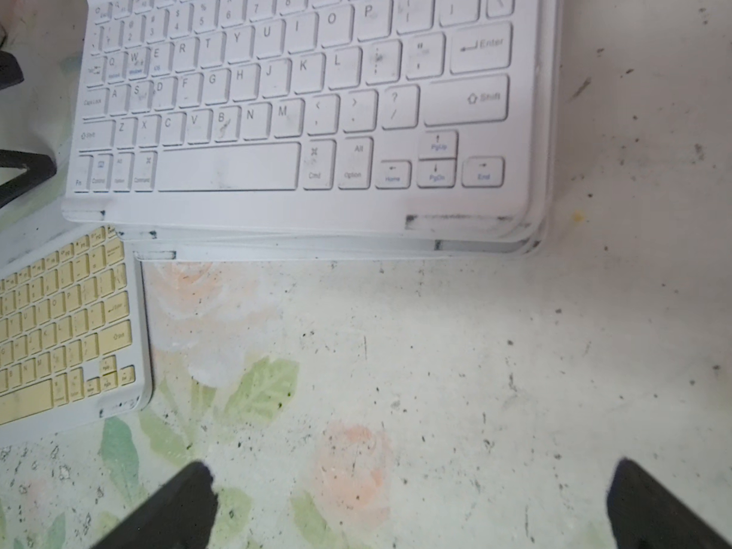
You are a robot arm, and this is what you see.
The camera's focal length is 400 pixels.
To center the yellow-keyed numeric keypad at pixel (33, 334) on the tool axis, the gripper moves 27.7 cm left and 9.4 cm down.
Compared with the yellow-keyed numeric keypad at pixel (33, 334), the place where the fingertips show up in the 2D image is lower.
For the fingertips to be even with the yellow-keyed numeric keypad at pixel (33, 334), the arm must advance 17.2 cm.
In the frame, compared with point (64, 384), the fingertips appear lower.
